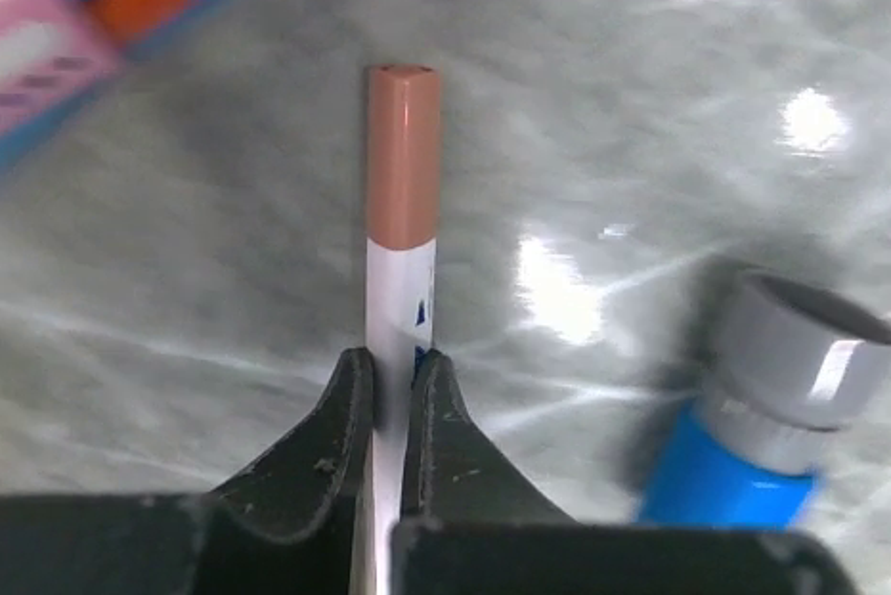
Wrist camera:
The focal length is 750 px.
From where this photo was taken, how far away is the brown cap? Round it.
12 cm
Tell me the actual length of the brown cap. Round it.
3 cm
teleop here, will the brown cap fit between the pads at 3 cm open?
yes
